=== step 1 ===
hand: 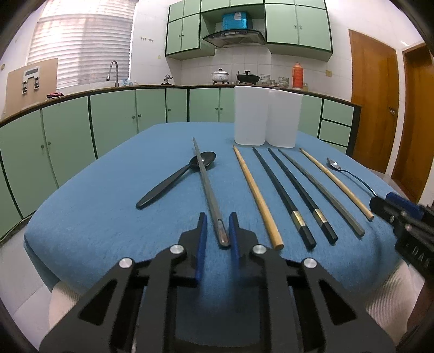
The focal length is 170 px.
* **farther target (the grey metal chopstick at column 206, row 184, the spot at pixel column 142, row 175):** the spot at pixel column 142, row 175
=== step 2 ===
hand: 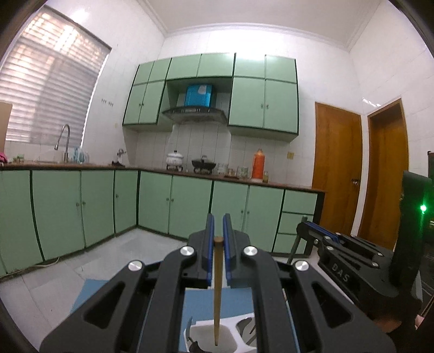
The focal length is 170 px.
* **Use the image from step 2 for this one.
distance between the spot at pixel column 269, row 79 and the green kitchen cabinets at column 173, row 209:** 186.2 centimetres
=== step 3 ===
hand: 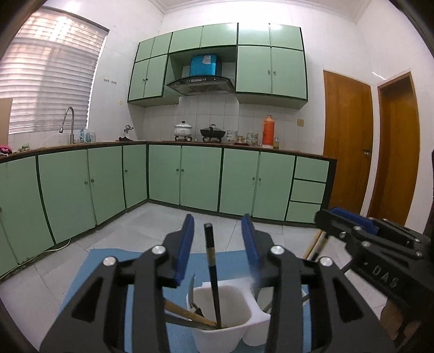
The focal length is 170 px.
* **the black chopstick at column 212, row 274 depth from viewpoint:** 13.1 centimetres
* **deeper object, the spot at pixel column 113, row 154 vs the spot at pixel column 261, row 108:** the spot at pixel column 261, row 108
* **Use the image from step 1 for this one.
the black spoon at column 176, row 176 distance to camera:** 18.1 centimetres
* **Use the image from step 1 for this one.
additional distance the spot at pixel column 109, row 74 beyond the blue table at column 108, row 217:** 102.2 centimetres
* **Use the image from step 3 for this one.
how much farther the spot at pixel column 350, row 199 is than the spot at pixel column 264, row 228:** 30.1 centimetres
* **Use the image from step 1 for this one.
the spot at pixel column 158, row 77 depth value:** 203.2 centimetres
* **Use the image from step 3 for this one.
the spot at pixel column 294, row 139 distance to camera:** 194.3 centimetres
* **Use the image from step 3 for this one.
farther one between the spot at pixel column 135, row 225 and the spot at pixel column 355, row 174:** the spot at pixel column 355, row 174
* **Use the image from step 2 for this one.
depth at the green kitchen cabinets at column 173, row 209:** 180.1 centimetres
